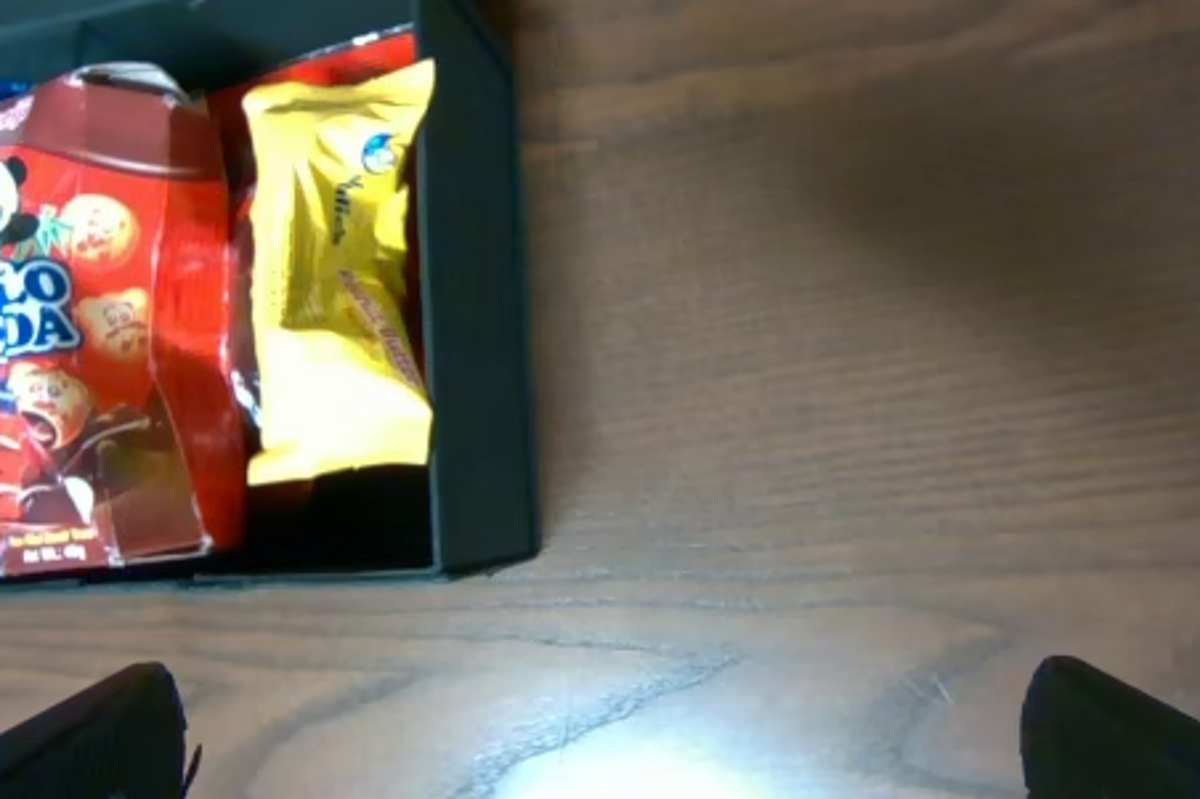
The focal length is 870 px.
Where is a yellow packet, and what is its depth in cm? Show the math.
Location: (346, 412)
Endpoints: (339, 90), (345, 469)
Apparent span = √((345 - 339)² + (469 - 90)²) = 379 px
True span ≈ 10.3 cm
Distance from the camera = focal length · true span / apparent span = 870 · 10.3 / 379 = 23.6 cm
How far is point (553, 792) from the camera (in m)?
0.291
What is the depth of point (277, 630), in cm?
32.2
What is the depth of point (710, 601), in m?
0.283
